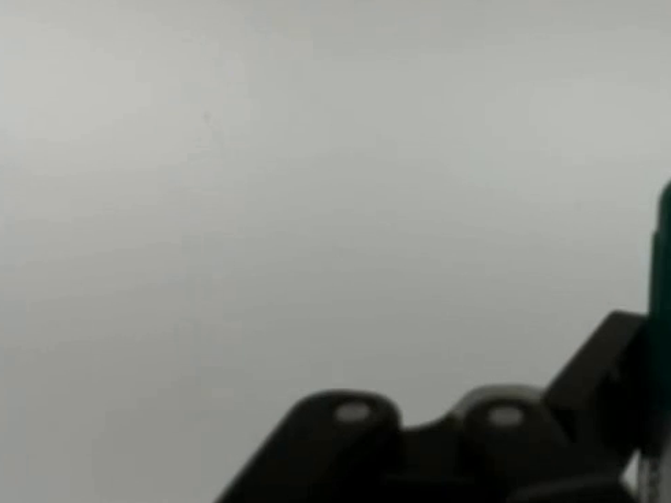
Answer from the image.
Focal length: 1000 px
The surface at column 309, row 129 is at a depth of 33cm.
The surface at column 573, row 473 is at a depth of 11cm.
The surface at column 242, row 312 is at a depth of 33cm.
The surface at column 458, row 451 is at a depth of 12cm.
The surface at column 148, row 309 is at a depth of 34cm.
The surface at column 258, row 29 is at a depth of 34cm.
